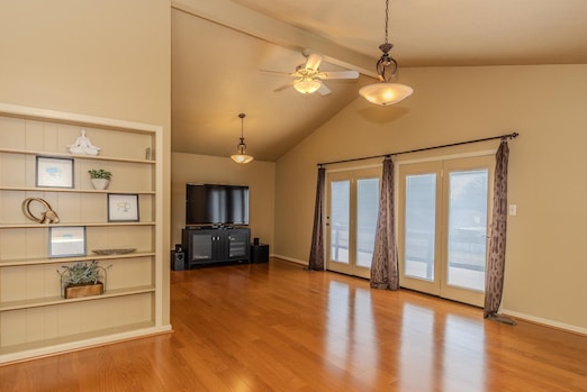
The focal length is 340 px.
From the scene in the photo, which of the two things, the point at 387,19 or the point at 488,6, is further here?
the point at 387,19

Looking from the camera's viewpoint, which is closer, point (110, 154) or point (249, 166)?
point (110, 154)

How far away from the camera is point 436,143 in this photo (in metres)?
5.29

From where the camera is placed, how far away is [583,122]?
392cm

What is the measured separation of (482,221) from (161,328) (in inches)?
167

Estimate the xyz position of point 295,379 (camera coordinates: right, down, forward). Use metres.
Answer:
(0.01, 1.44, 2.59)

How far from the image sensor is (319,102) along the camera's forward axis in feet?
21.9

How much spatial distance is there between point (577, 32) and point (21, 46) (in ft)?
15.7

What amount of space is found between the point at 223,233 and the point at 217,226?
1.14 ft

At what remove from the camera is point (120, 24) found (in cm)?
334

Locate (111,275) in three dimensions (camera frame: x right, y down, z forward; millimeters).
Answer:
(-1884, 831, 3432)

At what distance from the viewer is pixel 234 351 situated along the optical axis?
3073mm

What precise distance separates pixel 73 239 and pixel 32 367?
1.13 meters

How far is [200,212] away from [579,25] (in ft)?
22.0

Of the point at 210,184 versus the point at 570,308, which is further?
the point at 210,184

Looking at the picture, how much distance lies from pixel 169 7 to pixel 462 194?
436 cm

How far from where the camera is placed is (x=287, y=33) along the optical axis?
435 cm

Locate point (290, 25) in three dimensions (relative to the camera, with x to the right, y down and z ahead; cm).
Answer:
(-4, -212, 437)

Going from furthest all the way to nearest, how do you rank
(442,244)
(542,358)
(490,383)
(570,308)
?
(442,244), (570,308), (542,358), (490,383)

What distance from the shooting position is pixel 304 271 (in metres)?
7.09

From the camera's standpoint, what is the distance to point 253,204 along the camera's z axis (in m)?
8.79

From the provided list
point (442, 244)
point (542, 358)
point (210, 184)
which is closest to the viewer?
point (542, 358)

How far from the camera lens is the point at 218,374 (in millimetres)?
2629
